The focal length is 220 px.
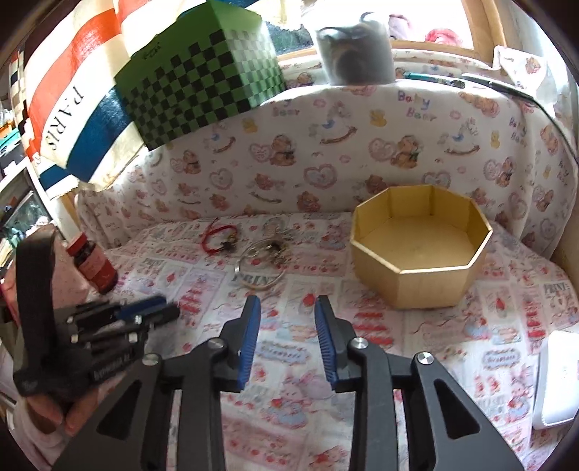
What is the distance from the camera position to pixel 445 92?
127 mm

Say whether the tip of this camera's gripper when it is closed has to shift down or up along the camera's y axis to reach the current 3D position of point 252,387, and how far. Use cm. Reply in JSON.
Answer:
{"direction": "down", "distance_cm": 6.5}

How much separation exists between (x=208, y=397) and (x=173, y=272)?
0.785ft

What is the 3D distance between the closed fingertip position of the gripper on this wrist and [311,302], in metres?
0.06

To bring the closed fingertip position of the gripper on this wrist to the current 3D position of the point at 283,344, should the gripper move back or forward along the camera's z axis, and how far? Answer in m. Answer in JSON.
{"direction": "forward", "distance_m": 0.028}

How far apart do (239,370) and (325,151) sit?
21.1cm

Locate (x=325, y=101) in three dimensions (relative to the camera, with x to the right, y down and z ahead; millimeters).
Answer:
(35, -135, 177)

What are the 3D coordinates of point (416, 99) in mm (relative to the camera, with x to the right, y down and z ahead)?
(115, -129, 141)

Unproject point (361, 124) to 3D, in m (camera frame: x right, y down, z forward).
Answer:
(0.071, -0.115, 0.184)

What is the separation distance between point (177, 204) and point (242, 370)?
333mm

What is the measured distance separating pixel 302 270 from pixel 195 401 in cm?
16.7

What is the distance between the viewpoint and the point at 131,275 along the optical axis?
27.4cm

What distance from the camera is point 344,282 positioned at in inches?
7.32

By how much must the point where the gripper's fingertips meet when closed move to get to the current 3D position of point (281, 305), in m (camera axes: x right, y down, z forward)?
(-0.007, 0.015, 0.056)

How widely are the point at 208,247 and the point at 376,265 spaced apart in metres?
0.21

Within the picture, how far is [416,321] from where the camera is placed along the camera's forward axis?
0.454 ft

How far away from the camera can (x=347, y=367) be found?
69 millimetres

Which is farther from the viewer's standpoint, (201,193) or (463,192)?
(201,193)

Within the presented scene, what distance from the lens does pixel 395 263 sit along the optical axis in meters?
0.18

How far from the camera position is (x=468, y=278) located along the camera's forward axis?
113 millimetres

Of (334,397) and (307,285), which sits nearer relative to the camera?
(334,397)

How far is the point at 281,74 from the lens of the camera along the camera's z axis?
242mm

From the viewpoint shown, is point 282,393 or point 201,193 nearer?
point 282,393

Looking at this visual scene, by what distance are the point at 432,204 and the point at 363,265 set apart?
0.388 feet

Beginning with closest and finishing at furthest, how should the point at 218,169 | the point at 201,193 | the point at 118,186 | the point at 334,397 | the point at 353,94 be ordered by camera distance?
1. the point at 334,397
2. the point at 353,94
3. the point at 218,169
4. the point at 201,193
5. the point at 118,186

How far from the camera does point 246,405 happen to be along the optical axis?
122 mm

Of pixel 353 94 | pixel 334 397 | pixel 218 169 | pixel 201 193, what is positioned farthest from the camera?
pixel 201 193
